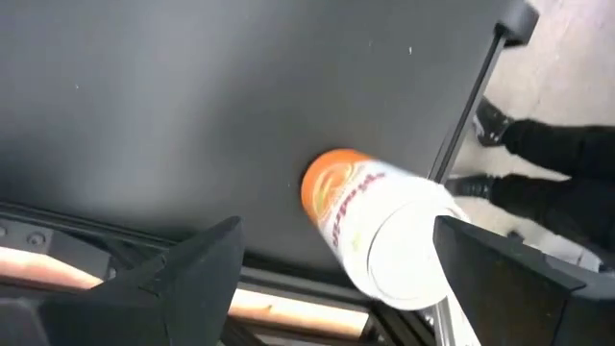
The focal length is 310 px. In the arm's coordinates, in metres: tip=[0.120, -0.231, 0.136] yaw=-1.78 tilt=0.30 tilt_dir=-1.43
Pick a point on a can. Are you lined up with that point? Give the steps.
Can: at (372, 206)
Spot straight below the gripper: (273, 160)
Offset right in the image: about 0.026 m
Offset up in the image: about -0.003 m
Image right, in the arm's axes = (cos(yaw), sin(yaw)) = (cos(-1.78), sin(-1.78)) = (-0.208, -0.978)
Image up, in the arm's axes = (-sin(yaw), cos(yaw)) = (0.978, -0.208)
Move = offset right * image right + offset up * image up = 0.026 * (-0.208, -0.978) + (-0.003) * (0.978, -0.208) = (-0.008, -0.025) m
Goal = tip + move = (0.120, -0.231) + (-0.008, -0.025) = (0.112, -0.256) m
Length of the move = sqrt((-0.008)^2 + (-0.025)^2) = 0.026 m
Lined up (within 0.02 m)? 0.026 >= 0.02, so no
